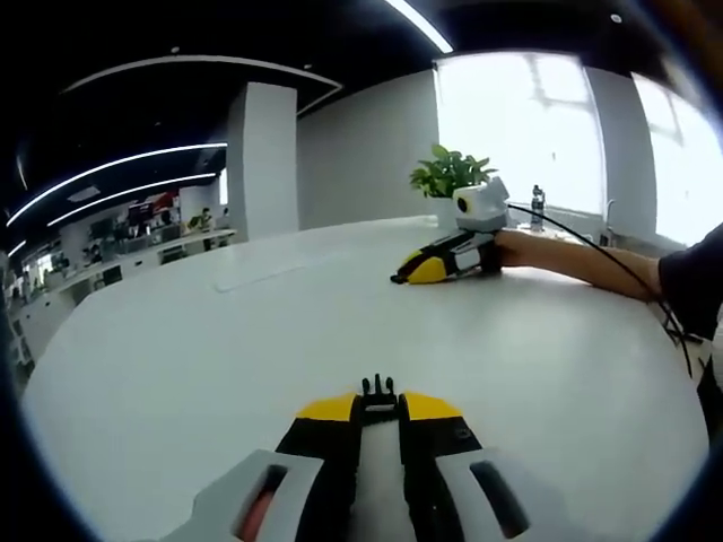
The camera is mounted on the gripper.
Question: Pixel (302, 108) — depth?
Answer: About 3.10 m

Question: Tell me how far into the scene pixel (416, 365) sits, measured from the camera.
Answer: About 0.16 m

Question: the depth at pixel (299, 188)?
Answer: About 3.97 m

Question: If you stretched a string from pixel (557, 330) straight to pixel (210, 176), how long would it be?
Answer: About 6.53 m

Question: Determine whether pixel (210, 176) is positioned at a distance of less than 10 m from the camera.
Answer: Yes

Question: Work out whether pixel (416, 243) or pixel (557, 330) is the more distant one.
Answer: Pixel (416, 243)

